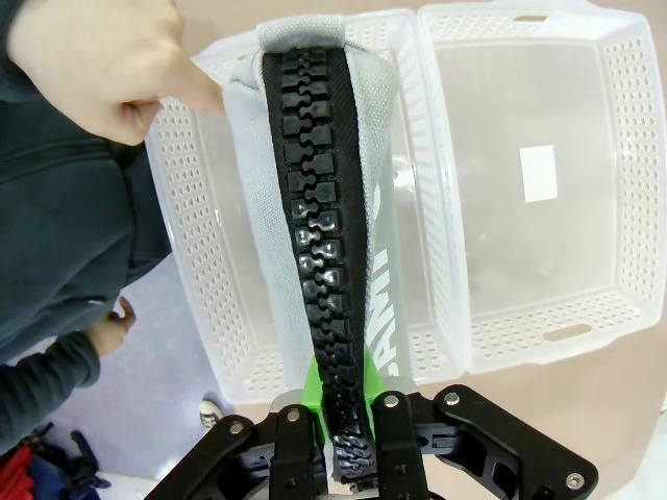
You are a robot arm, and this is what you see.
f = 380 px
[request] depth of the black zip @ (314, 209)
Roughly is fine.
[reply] 10 centimetres.
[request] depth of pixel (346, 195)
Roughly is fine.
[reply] 10 centimetres.
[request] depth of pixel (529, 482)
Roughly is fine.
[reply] 7 centimetres.
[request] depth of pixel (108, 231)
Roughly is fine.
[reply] 34 centimetres.
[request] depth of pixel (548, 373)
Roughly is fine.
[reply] 37 centimetres.
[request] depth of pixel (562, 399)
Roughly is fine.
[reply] 38 centimetres.
